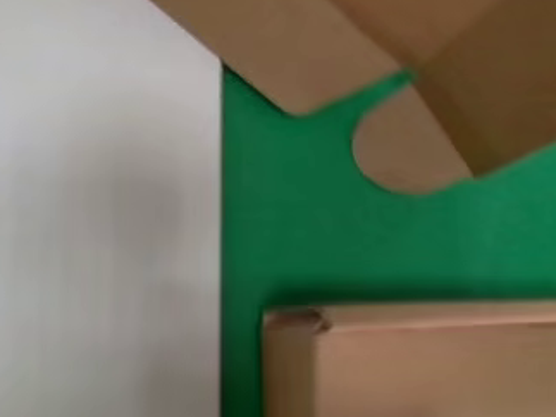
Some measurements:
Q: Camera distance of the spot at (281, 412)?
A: Its depth is about 21.6 centimetres.
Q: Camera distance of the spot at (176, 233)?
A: Its depth is about 23.4 centimetres.
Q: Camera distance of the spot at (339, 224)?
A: Its depth is about 25.6 centimetres.
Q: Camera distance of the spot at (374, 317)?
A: Its depth is about 19.8 centimetres.
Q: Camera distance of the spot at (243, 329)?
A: Its depth is about 23.7 centimetres.
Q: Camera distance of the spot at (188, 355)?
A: Its depth is about 22.7 centimetres.
